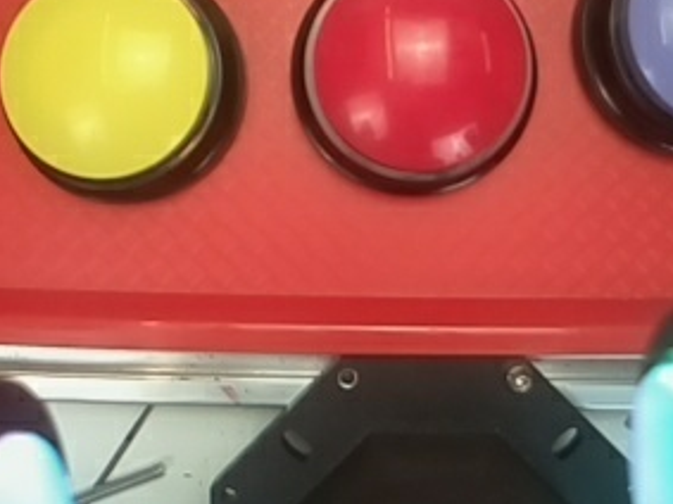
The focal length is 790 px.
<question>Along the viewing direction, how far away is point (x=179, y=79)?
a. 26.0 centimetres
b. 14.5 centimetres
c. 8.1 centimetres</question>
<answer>a. 26.0 centimetres</answer>
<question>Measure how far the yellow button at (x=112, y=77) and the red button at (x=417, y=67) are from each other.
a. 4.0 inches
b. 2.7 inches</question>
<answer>a. 4.0 inches</answer>
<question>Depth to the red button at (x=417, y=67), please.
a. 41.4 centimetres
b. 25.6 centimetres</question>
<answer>b. 25.6 centimetres</answer>
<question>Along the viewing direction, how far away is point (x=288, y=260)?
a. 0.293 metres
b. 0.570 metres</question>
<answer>a. 0.293 metres</answer>
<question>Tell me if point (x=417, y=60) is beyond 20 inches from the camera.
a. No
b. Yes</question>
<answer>a. No</answer>
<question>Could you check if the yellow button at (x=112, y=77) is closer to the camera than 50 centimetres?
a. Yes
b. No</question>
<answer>a. Yes</answer>
